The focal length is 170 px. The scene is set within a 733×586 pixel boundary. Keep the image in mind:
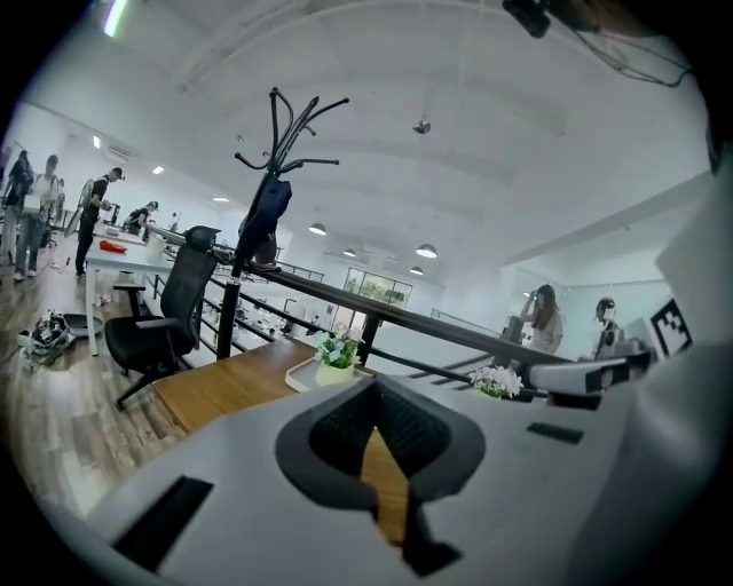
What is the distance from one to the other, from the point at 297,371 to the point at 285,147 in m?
0.749

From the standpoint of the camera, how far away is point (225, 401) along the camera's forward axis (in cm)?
28.7

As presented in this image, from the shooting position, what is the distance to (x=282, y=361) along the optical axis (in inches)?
21.68

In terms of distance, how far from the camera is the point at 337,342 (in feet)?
1.578

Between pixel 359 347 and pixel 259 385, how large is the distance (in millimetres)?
486

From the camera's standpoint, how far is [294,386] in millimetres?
430

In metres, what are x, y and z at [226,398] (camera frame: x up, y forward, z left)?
(-0.245, 0.295, 0.328)

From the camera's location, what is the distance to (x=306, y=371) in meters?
0.520

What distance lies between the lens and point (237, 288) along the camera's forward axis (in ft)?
1.574

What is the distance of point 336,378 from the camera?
0.471m

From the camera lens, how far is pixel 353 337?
0.511 metres

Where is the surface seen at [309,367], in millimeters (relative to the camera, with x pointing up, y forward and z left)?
(-257, 547, 200)

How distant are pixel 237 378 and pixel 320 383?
9.20 inches

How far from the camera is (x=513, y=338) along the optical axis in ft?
5.950

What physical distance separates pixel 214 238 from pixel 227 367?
0.935 m

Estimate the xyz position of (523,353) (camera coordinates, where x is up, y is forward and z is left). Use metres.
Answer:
(-0.290, 0.643, -0.748)
